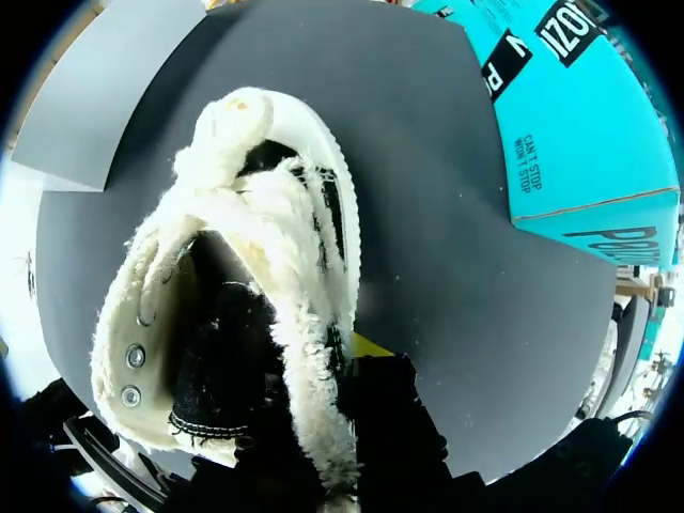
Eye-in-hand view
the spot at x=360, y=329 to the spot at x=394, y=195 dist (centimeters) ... 9.1
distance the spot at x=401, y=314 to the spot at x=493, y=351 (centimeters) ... 9.8
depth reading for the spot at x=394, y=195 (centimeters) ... 14.3
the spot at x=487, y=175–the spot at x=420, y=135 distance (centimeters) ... 6.4
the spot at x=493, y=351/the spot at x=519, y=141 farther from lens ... spot at x=493, y=351
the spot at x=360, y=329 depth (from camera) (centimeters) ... 14.1
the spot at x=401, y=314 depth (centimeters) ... 14.3
